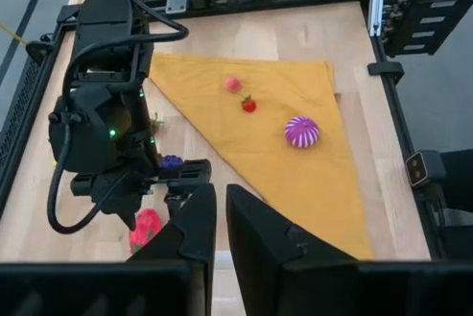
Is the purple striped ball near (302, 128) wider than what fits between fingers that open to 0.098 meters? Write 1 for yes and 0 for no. 0
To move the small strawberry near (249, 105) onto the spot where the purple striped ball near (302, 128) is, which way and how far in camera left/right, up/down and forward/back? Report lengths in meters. right by 0.076 meters, down by 0.047 meters, back by 0.069 meters
